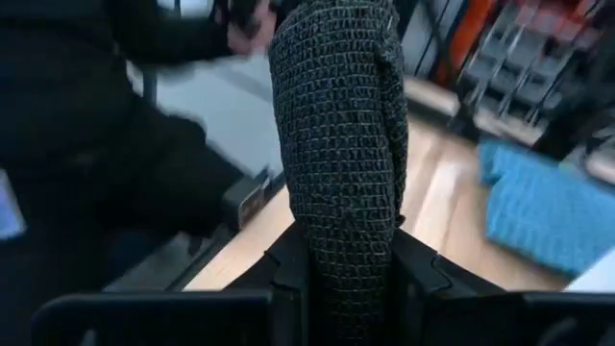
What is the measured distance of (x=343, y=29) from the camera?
8.5 cm

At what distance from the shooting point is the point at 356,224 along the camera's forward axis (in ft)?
0.275

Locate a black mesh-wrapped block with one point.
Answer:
(336,125)

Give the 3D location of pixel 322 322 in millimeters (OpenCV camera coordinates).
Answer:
(4, 41, 87)

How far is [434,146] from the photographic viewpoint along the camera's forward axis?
60.3 centimetres

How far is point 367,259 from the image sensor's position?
8.3 centimetres

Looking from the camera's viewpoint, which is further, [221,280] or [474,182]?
[474,182]

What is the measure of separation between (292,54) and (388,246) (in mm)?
59

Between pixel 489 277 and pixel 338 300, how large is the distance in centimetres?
40.1

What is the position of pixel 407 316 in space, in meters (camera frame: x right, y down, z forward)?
(0.022, 0.031, 0.068)

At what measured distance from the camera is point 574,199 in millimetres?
455

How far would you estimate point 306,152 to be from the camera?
0.088 meters

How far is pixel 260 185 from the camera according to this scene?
0.378 metres

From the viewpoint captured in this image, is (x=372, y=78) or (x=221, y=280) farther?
(x=221, y=280)

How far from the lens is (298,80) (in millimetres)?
89

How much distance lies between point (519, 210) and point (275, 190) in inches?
13.56

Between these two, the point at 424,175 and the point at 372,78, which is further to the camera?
the point at 424,175

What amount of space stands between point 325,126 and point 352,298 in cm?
4.7
